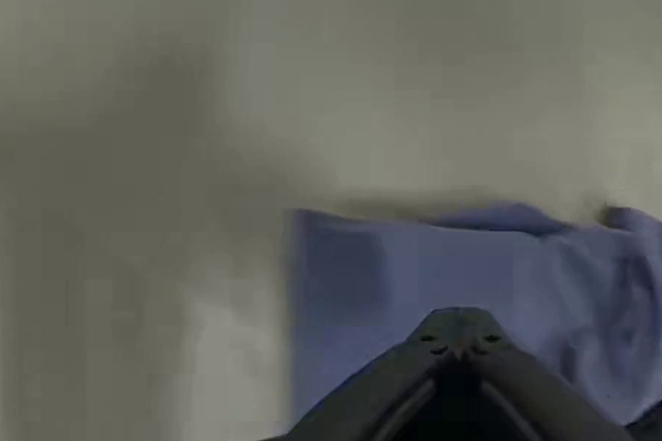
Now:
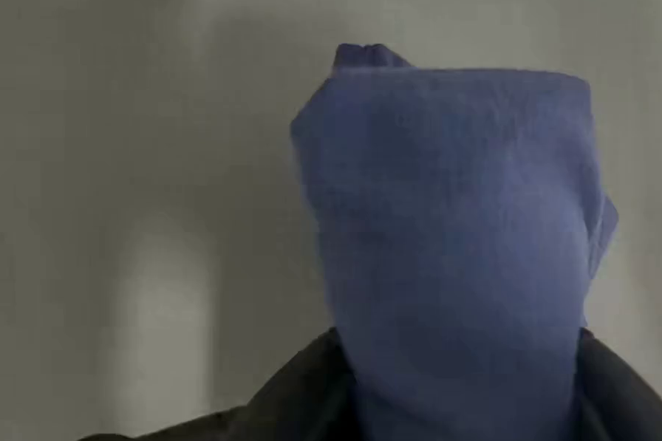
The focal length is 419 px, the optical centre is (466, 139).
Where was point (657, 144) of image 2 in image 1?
[464, 23]
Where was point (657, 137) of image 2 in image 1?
[465, 16]
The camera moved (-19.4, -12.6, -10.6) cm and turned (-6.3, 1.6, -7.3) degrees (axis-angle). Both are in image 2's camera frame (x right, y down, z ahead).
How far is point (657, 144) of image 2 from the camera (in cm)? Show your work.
Same point in image 1: (464, 23)
Lens distortion: too large to triangulate
Depth ~ 40.4 cm
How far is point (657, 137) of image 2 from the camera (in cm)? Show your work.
Same point in image 1: (465, 16)
Lens distortion: too large to triangulate
Depth ~ 40.9 cm
